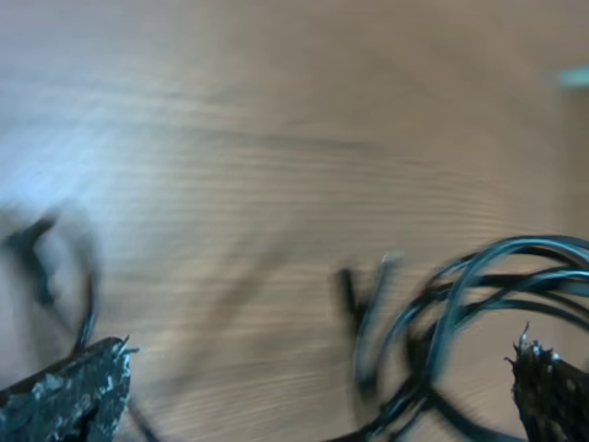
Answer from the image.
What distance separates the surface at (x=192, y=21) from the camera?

26.3 centimeters

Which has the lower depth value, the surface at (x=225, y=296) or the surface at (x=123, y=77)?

the surface at (x=123, y=77)

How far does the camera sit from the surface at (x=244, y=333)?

29.3 centimeters

